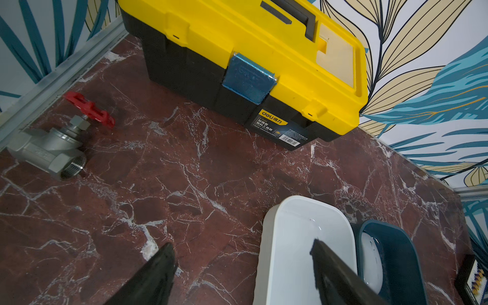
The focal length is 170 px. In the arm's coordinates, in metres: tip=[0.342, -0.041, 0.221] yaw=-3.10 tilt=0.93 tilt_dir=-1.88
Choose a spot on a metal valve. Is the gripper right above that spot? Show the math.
Metal valve: at (49, 149)
Where the gripper would land: (190, 234)
Offset right in the image: about -0.182 m
Offset up in the image: about 0.095 m
Image right, in the arm's axes = (cos(yaw), sin(yaw)) = (cos(-3.10), sin(-3.10)) = (-0.999, -0.042)
Image up, in the arm's axes = (-sin(yaw), cos(yaw)) = (0.042, -0.999)
Move = offset right * image right + offset up * image up = -0.182 * (-0.999, -0.042) + 0.095 * (0.042, -0.999) = (0.186, -0.087) m
New position = tip + move = (0.342, -0.041) + (0.186, -0.087) = (0.528, -0.128) m
Length of the move = sqrt(0.186^2 + (-0.087)^2) = 0.205 m
Lined up (within 0.02 m)? 0.205 >= 0.02, so no
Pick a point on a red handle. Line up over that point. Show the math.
Red handle: at (97, 115)
Where the gripper would land: (190, 234)
Offset right in the image: about -0.143 m
Offset up in the image: about 0.142 m
Image right, in the arm's axes = (cos(yaw), sin(yaw)) = (cos(-3.10), sin(-3.10)) = (-0.999, -0.042)
Image up, in the arm's axes = (-sin(yaw), cos(yaw)) = (0.042, -0.999)
Move = offset right * image right + offset up * image up = -0.143 * (-0.999, -0.042) + 0.142 * (0.042, -0.999) = (0.149, -0.136) m
New position = tip + move = (0.342, -0.041) + (0.149, -0.136) = (0.491, -0.177) m
Length of the move = sqrt(0.149^2 + (-0.136)^2) = 0.202 m
Lined up to begin with (within 0.02 m)? 0.202 >= 0.02, so no
